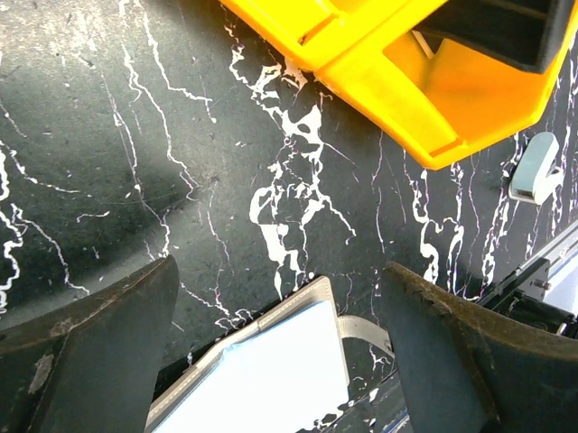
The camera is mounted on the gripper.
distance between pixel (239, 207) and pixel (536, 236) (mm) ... 429
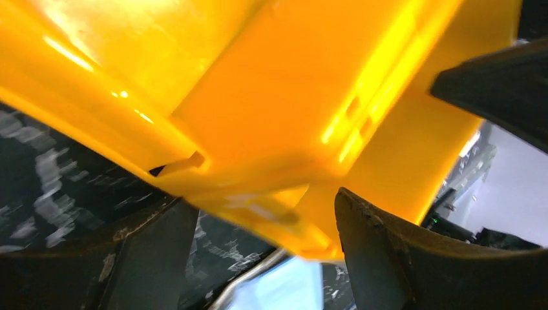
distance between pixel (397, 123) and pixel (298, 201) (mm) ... 88
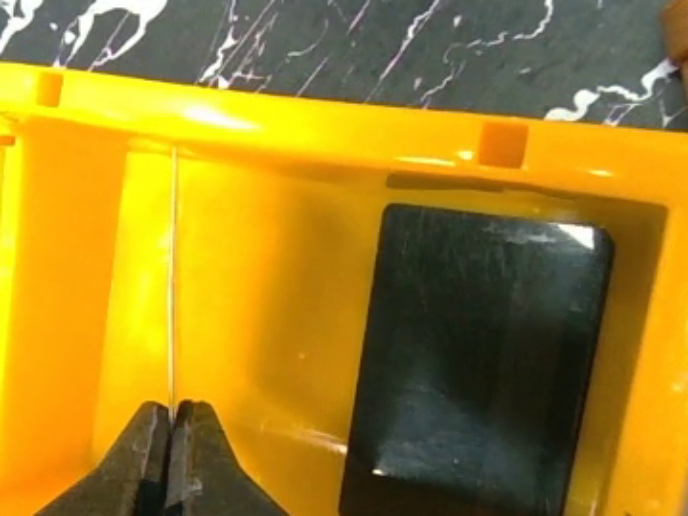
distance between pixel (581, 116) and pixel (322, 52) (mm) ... 67
